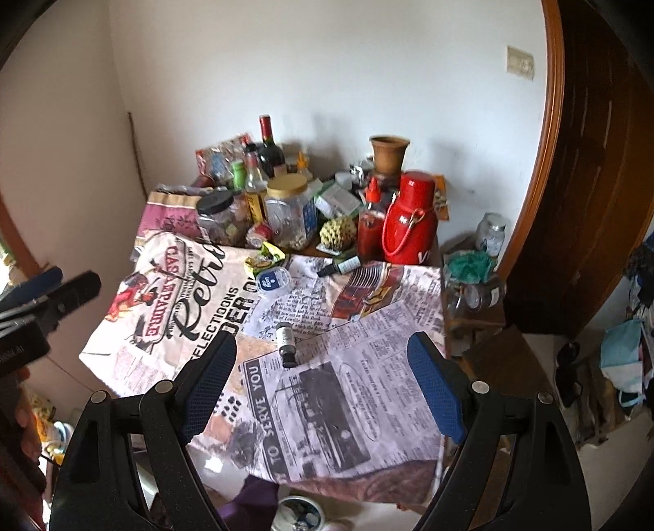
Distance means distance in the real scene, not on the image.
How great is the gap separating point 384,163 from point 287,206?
0.740ft

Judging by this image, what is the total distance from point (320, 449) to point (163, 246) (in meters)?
0.566

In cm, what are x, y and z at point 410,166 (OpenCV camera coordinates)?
(26.9, -30.9, 67.0)

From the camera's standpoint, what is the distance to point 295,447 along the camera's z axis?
0.905ft

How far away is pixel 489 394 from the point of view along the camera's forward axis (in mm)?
66

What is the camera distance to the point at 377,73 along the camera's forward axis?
503 millimetres

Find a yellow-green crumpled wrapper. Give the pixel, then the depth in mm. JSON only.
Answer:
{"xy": [265, 255], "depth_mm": 551}

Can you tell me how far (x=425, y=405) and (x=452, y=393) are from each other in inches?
11.61

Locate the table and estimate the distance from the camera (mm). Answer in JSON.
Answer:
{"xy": [368, 409], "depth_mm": 310}

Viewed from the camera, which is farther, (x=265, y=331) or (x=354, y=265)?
(x=354, y=265)

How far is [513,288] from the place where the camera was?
53.66 inches

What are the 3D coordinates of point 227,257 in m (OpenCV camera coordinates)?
(-0.216, -0.029, 0.562)

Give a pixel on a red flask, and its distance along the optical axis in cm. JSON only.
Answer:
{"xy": [409, 217], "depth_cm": 41.8}

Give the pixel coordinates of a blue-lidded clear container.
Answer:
(273, 280)

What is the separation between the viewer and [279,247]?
0.594 metres

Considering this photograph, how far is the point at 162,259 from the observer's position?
0.542 metres

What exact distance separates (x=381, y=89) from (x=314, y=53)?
210mm

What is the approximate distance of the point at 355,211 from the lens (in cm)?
61.0

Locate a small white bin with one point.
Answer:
(299,513)

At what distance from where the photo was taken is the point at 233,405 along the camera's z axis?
0.324 metres

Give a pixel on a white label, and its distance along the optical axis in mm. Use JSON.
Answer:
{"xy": [285, 342], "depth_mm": 386}

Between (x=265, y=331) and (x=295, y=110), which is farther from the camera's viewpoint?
(x=295, y=110)

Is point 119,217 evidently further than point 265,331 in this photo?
Yes
